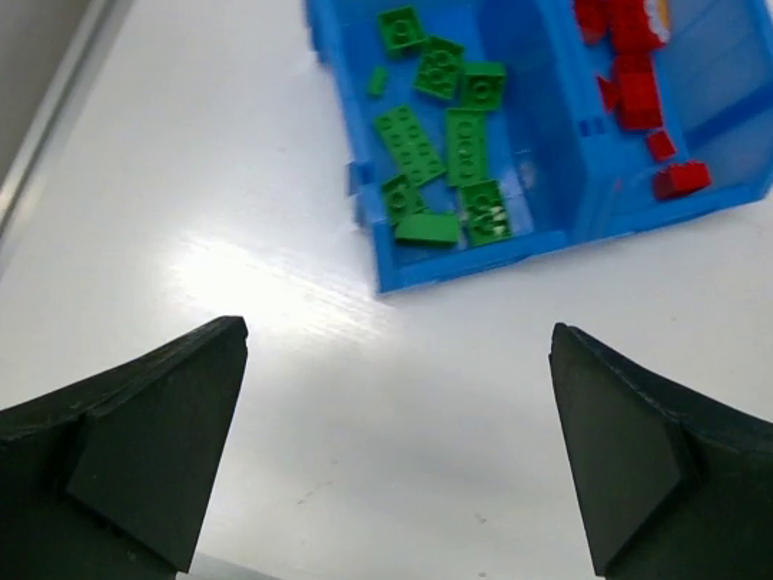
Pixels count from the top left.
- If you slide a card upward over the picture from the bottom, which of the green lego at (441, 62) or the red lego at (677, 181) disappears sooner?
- The red lego
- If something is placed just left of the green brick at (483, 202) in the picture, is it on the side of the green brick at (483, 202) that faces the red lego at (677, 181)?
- No
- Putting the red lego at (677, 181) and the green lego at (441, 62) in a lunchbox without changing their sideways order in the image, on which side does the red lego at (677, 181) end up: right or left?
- Right
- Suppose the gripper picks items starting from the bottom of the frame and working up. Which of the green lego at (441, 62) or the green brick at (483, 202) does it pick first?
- The green brick
